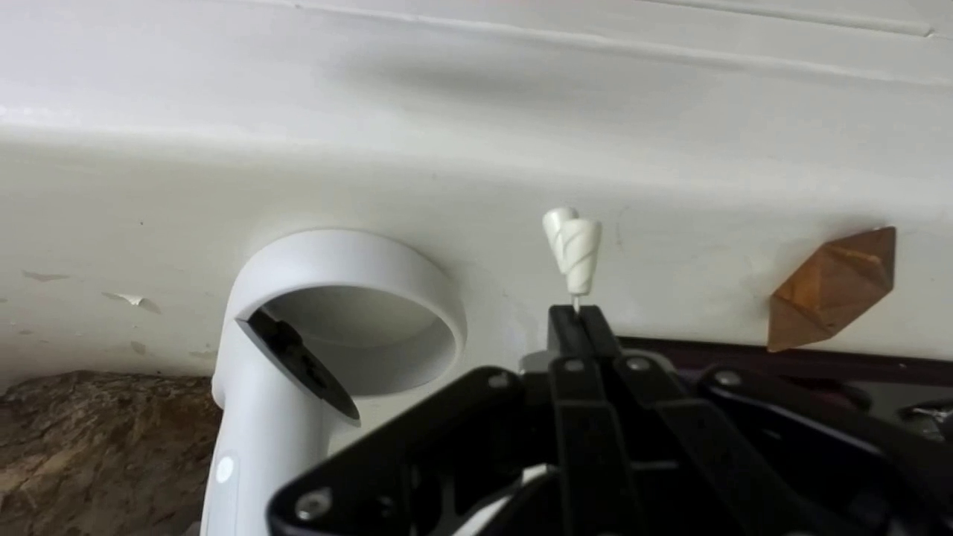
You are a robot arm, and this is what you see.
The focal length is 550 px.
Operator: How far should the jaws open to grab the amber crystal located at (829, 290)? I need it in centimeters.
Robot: 3.1 centimeters.
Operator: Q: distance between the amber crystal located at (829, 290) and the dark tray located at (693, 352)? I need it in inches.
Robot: 2.8 inches.
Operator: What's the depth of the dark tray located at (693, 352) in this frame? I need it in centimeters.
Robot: 27.0 centimeters.
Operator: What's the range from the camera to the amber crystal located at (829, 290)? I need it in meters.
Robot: 0.217 meters.
